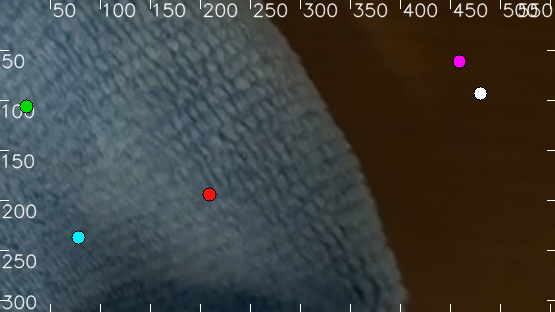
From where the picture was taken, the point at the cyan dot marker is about 4 inches away.
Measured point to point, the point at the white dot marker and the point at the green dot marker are 3 inches apart.
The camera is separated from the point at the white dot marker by 5 inches.
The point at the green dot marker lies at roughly 5 inches from the camera.
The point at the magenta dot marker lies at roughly 5 inches from the camera.
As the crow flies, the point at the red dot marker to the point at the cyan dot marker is 1 inch.
